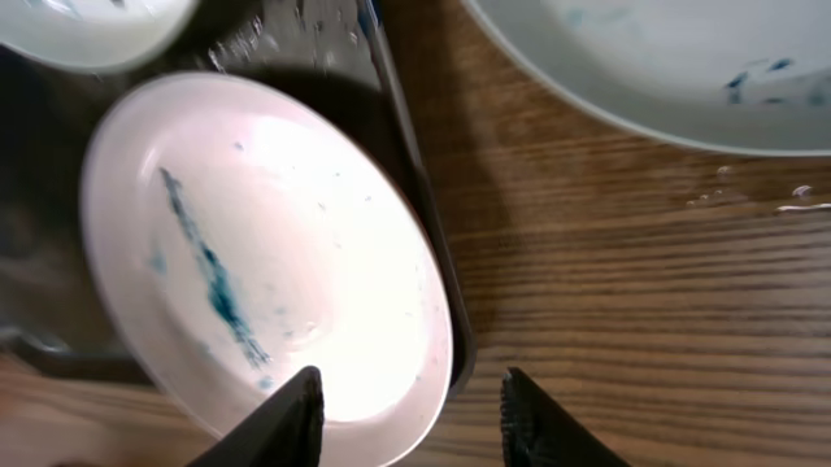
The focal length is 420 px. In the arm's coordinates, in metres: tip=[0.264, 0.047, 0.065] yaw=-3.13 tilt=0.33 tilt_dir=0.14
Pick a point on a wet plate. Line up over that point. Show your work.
Wet plate: at (266, 274)
Where the gripper would land: (477, 238)
Gap right in the image ~ -0.095 m
Gap up in the image ~ -0.032 m
Image right, in the arm's axes = (cos(yaw), sin(yaw)) = (cos(-3.13), sin(-3.13)) = (-1.000, -0.012)
Image up, in the arm's axes = (-sin(yaw), cos(yaw)) = (0.012, -1.000)
Move = gap right * image right + gap up * image up = -0.095 * (-1.000, -0.012) + (-0.032) * (0.012, -1.000) = (0.095, 0.033) m
Target = tip + move = (0.264, 0.047) + (0.095, 0.033) = (0.359, 0.080) m
Length of the move = sqrt(0.095**2 + 0.033**2) = 0.101 m
Lined up before the move (within 0.02 m)? 0.101 >= 0.02, so no
